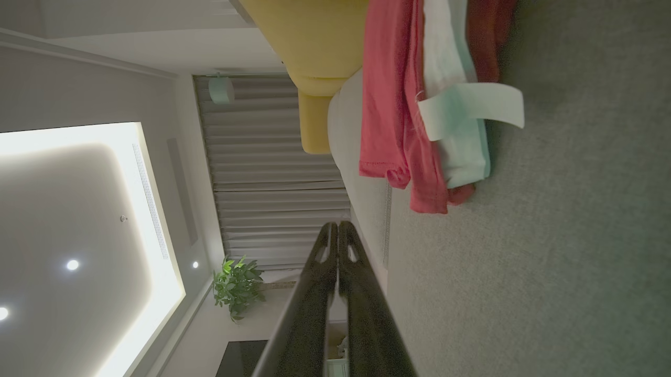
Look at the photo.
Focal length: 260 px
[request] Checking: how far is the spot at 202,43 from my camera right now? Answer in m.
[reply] 1.81
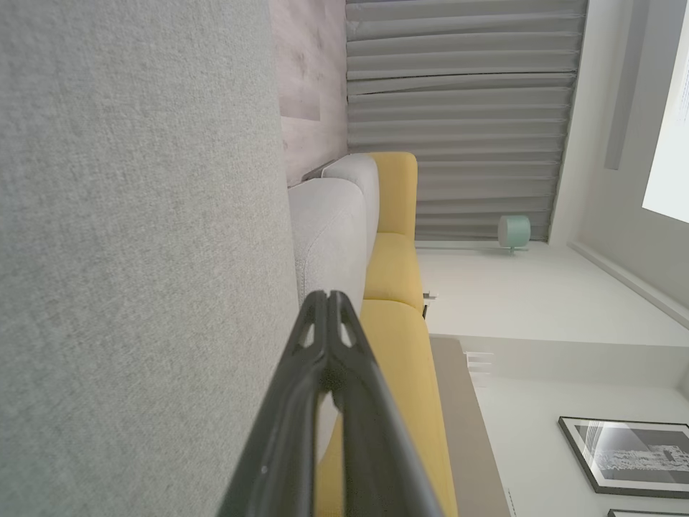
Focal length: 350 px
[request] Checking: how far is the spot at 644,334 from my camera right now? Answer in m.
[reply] 2.01
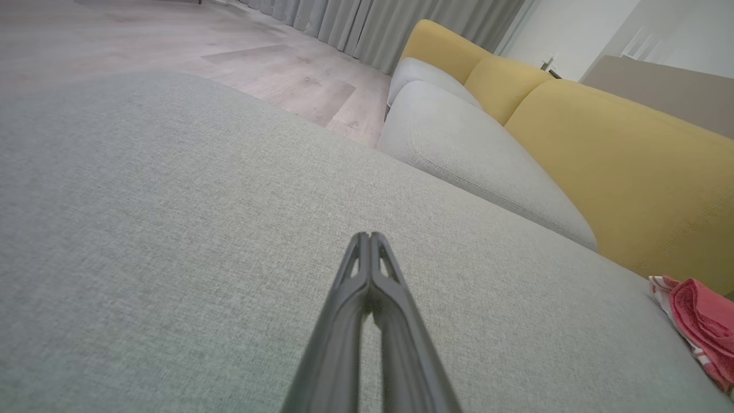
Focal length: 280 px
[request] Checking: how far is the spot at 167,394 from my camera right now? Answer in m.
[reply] 0.11
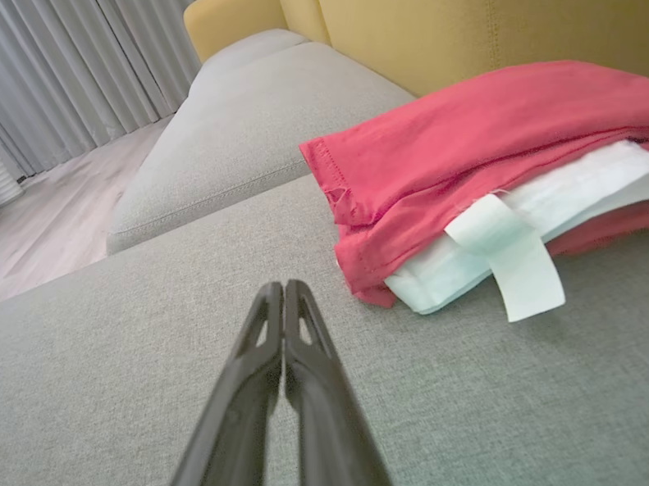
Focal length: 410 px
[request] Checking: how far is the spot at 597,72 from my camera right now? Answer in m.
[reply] 0.26
